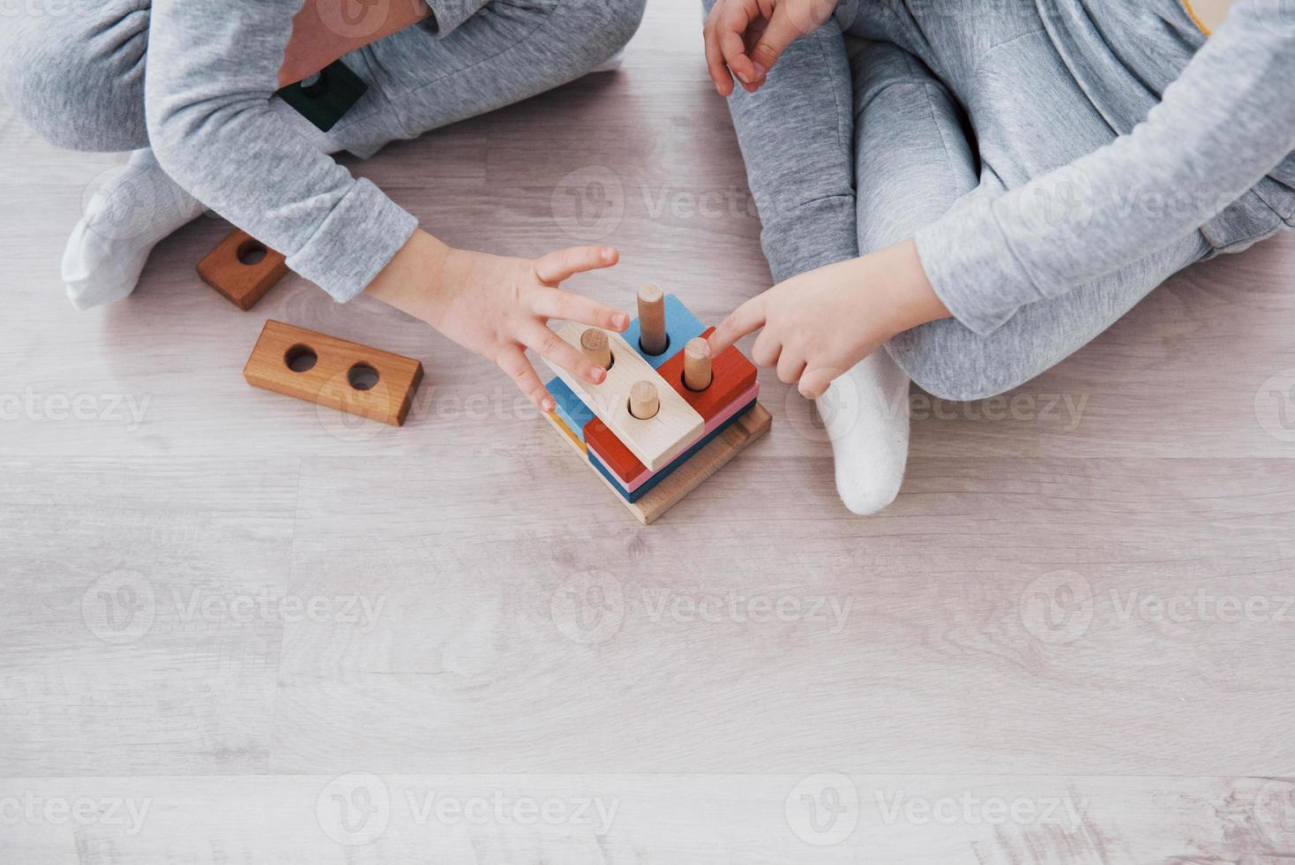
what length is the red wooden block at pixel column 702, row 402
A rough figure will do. Best guess, 4 in.
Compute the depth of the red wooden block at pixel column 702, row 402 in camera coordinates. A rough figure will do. Roughly 28 in.
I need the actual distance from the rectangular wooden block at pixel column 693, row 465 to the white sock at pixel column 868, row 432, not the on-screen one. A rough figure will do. Somewhere around 4 in.
